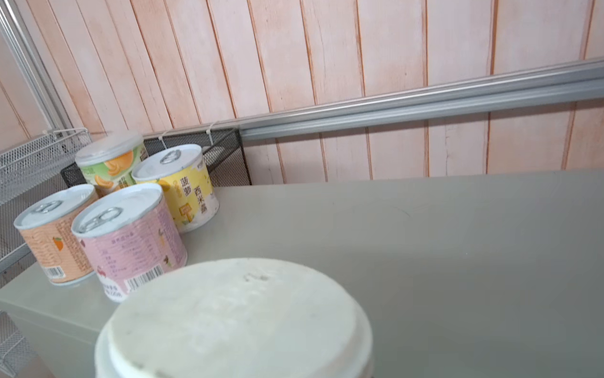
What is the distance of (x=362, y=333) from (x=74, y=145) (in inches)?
29.72

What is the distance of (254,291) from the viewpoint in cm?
7.7

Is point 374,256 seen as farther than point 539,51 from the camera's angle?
No

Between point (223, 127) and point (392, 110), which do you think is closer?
point (392, 110)

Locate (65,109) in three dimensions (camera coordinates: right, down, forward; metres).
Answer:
(-0.517, -0.164, 0.623)

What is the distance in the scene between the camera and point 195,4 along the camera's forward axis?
47.5 cm

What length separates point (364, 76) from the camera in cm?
46.5

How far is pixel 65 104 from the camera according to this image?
616 mm

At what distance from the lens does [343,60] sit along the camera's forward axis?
0.46 meters

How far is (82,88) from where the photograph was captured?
588 mm

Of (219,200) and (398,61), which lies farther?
(398,61)

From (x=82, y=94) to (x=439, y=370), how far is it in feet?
2.37

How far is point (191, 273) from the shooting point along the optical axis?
8.3 cm

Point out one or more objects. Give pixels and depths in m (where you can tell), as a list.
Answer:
- grey counter (496, 270): 0.206 m
- white lid (238, 360)

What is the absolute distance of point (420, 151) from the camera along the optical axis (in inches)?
19.25

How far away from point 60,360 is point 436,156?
1.677 feet

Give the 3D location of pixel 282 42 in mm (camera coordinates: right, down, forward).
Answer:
(-33, -196, 472)

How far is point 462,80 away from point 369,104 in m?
0.11
